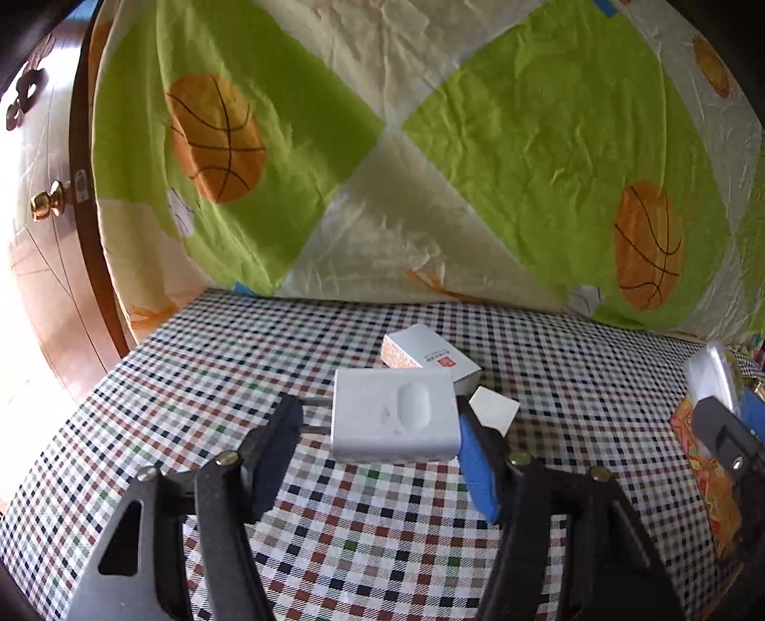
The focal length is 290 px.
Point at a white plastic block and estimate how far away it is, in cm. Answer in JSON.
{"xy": [388, 414], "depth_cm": 10.2}
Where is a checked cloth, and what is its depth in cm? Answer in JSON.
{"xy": [352, 542], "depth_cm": 12.4}
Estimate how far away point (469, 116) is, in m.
0.201
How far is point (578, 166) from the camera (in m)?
0.200
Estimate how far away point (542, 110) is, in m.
0.179
